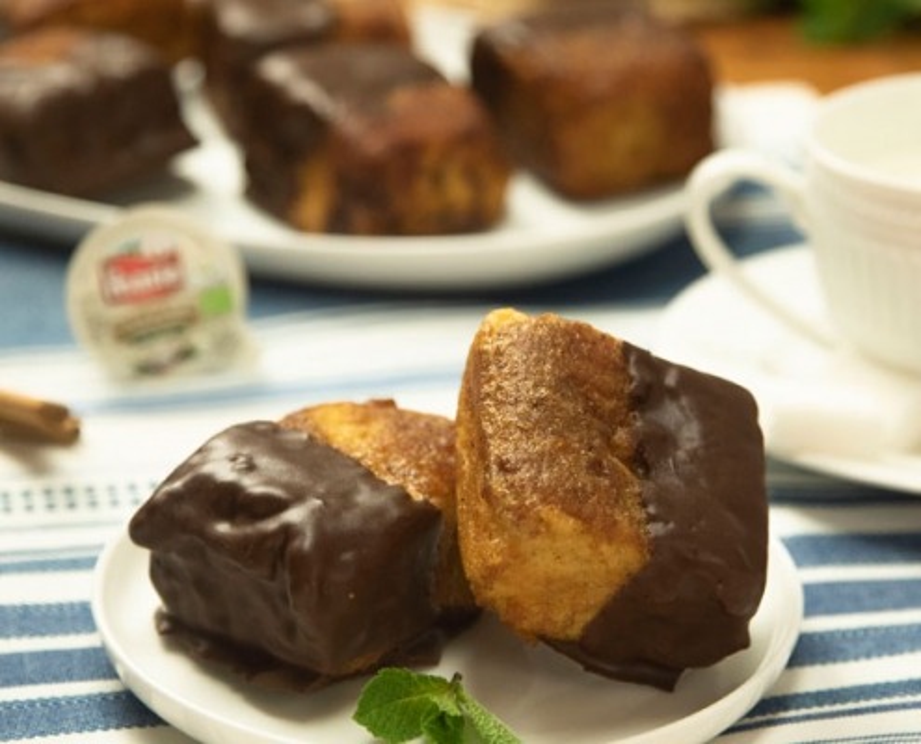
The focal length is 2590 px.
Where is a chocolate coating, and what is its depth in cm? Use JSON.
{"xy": [685, 529], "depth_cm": 49.2}
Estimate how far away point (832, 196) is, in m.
0.61
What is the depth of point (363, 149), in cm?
74.2
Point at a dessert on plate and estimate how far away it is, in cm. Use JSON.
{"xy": [609, 499], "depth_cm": 49.0}
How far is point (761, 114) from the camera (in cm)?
89.3
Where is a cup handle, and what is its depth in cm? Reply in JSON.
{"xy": [717, 246], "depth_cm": 66.1}
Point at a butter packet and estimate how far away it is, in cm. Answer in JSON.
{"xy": [159, 296], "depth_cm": 67.1}
